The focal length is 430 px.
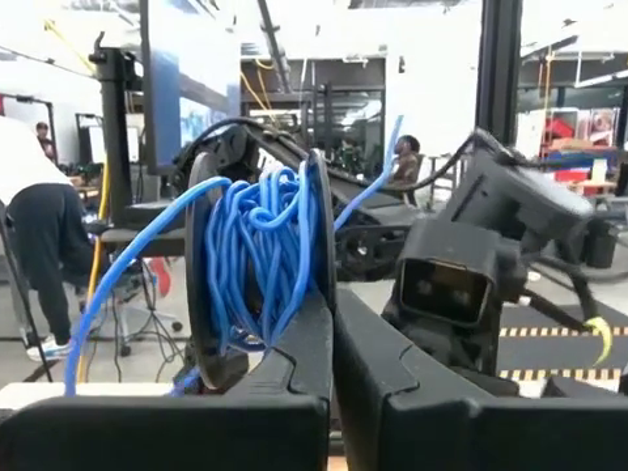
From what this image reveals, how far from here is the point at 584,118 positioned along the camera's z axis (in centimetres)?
470.5

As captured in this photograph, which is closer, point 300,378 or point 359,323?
point 300,378

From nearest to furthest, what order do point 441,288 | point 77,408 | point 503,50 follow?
point 77,408
point 441,288
point 503,50

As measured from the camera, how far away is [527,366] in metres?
2.243

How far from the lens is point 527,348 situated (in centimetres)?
243.8

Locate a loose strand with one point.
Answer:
(100, 298)

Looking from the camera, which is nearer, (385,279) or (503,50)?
(385,279)

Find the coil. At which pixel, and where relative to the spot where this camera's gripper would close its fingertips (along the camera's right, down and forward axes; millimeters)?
[264,249], offset (-18, -16, 4)

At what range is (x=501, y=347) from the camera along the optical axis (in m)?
2.451

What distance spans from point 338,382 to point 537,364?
256.2cm

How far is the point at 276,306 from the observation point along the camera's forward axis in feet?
0.368

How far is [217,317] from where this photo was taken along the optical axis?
0.378 ft

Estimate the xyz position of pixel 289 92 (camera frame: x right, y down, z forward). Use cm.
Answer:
(-29.3, -169.2, 501.7)

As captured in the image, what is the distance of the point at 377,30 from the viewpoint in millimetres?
4671

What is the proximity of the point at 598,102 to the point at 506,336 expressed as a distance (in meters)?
3.685

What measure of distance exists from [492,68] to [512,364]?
7.034ft

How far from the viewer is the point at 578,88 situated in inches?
190.86

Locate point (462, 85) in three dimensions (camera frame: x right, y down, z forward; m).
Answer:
(1.629, -1.651, 4.761)

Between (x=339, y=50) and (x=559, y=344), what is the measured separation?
373.1cm
